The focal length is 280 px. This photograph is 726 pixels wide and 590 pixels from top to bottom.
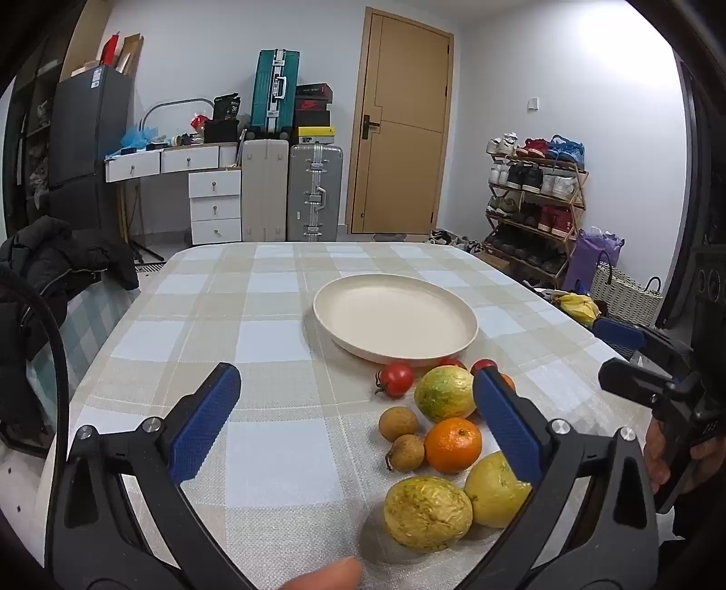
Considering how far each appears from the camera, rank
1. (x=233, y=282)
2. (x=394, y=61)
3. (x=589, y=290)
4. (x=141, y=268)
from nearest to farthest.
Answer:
(x=233, y=282) → (x=589, y=290) → (x=141, y=268) → (x=394, y=61)

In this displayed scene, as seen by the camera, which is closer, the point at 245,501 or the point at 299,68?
the point at 245,501

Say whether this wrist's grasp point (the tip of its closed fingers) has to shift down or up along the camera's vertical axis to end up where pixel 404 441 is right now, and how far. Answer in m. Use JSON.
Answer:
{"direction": "down", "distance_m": 0.091}

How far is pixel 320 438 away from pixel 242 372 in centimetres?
12.1

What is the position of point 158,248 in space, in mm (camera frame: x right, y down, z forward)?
(-1899, -356, 2178)

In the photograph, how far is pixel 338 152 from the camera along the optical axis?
2.031 meters

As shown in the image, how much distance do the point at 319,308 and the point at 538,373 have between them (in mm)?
328

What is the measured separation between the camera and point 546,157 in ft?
4.814

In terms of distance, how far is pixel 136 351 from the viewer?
0.890ft

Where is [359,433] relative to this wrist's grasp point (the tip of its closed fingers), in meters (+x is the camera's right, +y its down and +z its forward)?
(0.003, 0.102, 0.101)

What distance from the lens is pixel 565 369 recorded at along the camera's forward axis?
0.321 m

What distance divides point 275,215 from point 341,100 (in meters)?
1.370

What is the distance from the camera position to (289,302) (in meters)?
0.445

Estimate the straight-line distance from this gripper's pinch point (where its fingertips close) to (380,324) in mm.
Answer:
275

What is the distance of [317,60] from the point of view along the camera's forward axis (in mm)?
2026

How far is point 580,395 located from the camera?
10.53 inches

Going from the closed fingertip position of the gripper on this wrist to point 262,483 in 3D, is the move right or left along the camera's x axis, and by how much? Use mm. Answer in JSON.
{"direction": "left", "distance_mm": 73}

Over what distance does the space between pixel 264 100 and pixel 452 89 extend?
7.180 feet

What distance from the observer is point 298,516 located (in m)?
0.149

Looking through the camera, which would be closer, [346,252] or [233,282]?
[233,282]

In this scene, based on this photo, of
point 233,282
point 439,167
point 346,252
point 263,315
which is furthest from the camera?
point 439,167

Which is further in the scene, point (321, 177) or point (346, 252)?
point (321, 177)

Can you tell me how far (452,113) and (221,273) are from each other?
3237 millimetres

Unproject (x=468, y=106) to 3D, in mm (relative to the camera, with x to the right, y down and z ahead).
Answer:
(1252, -1994, 2469)

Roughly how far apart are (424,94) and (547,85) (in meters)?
1.404

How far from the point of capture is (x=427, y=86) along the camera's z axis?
2.450 metres

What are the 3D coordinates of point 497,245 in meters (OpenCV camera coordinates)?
(1.166, -0.330, 2.093)
